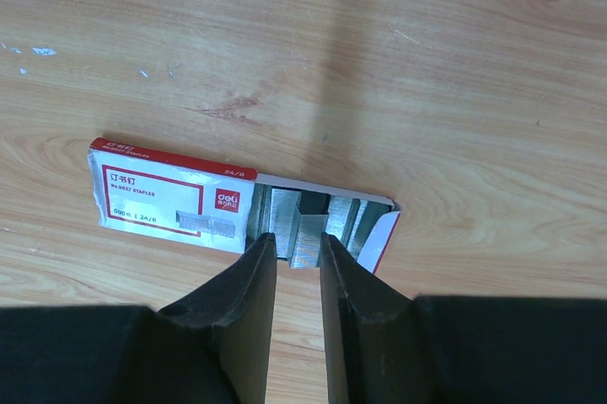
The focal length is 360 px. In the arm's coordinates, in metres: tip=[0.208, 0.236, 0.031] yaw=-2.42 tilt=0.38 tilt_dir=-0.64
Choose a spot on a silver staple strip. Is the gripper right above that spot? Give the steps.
Silver staple strip: pixel (309, 227)
Spot straight below the gripper: (285, 229)
Gap right in the image ≈ 0.010 m
Gap up in the image ≈ 0.003 m
Image right, in the arm's axes = (cos(yaw), sin(yaw)) = (cos(-2.42), sin(-2.42)) = (-0.751, -0.661)
Image up, in the arm's axes = (-sin(yaw), cos(yaw)) = (0.661, -0.751)
Move = gap right * image right + gap up * image up = 0.010 * (-0.751, -0.661) + 0.003 * (0.661, -0.751) = (-0.006, -0.009) m
Target = tip + move = (0.208, 0.236) + (-0.006, -0.009) = (0.202, 0.227) m
Length of the move = sqrt((-0.006)^2 + (-0.009)^2) = 0.011 m
Lined up (within 0.02 m)? 0.011 < 0.02, so yes
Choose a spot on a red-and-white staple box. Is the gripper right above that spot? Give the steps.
Red-and-white staple box: pixel (169, 197)
Spot straight below the gripper: (285, 229)
Gap right in the image ≈ -0.048 m
Gap up in the image ≈ 0.017 m
Image right, in the arm's axes = (cos(yaw), sin(yaw)) = (cos(-2.42), sin(-2.42)) = (-0.751, -0.661)
Image up, in the arm's axes = (-sin(yaw), cos(yaw)) = (0.661, -0.751)
Move = gap right * image right + gap up * image up = -0.048 * (-0.751, -0.661) + 0.017 * (0.661, -0.751) = (0.047, 0.019) m
Target = tip + move = (0.208, 0.236) + (0.047, 0.019) = (0.255, 0.255) m
Length of the move = sqrt(0.047^2 + 0.019^2) = 0.051 m
Lined up (within 0.02 m)? 0.051 >= 0.02, so no
